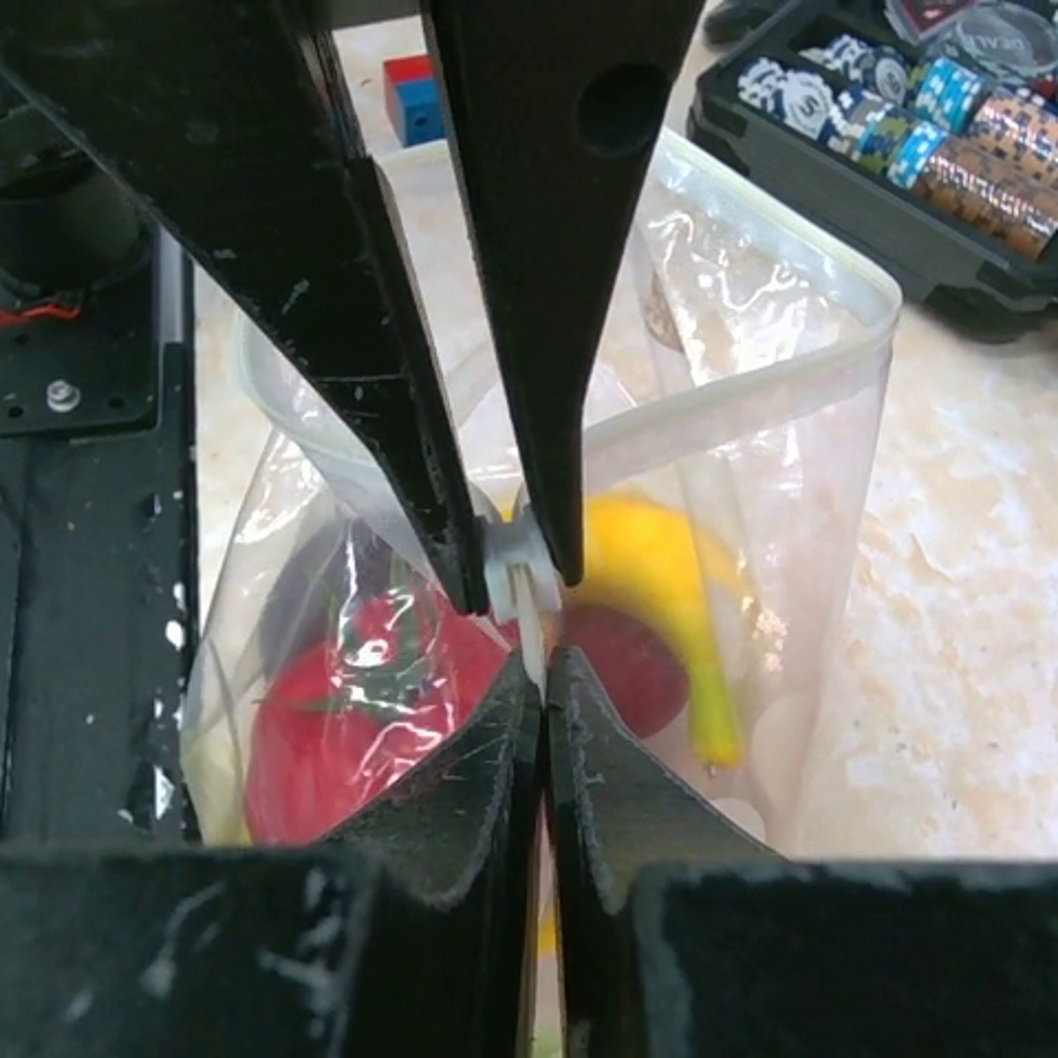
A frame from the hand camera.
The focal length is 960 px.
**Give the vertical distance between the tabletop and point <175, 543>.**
About 0.0in

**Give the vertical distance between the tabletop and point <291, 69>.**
About 12.2in

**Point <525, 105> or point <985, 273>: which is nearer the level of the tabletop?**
Point <985, 273>

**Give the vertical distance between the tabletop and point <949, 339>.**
About 0.0in

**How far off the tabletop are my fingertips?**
About 8.4in

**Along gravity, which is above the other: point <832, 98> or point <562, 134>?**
Point <562, 134>

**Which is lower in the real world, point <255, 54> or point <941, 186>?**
Point <941, 186>

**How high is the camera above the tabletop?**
About 13.9in

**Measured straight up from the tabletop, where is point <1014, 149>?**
About 2.4in

